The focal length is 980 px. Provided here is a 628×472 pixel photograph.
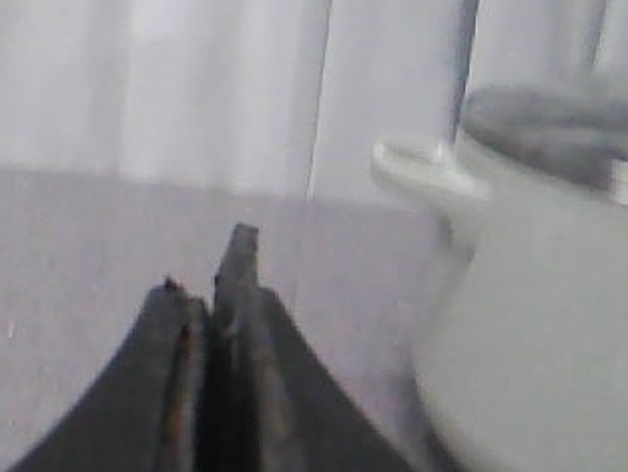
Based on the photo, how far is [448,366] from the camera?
1.308ft

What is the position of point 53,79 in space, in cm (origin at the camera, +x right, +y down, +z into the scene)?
(-20.9, -12.5, 76.8)

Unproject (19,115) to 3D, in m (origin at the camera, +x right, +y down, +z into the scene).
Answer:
(-0.238, -0.096, 0.774)

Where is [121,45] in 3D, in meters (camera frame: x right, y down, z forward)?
(-0.153, -0.152, 0.767)

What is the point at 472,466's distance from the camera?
39.1cm

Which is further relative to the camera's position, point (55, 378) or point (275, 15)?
point (275, 15)

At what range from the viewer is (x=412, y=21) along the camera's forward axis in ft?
2.553

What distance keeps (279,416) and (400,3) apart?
0.718 meters

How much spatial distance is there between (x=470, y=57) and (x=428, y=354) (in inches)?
17.01

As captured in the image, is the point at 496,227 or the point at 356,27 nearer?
the point at 496,227

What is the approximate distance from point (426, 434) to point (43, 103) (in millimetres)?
460

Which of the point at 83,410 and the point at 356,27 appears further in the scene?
the point at 356,27

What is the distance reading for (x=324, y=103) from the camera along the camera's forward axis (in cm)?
79.0

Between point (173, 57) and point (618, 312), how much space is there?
51.6 centimetres

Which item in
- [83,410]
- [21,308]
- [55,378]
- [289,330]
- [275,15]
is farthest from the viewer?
[275,15]

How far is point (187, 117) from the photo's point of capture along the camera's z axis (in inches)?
31.24

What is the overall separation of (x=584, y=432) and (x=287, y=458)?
28.7 centimetres

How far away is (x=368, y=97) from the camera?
0.793 metres

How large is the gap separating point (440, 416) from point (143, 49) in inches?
18.31

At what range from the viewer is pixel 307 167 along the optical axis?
81.0cm

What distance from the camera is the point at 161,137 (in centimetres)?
79.7

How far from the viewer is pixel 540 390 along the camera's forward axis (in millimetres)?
357

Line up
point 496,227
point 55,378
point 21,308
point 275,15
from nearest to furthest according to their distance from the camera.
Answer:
point 496,227, point 55,378, point 21,308, point 275,15
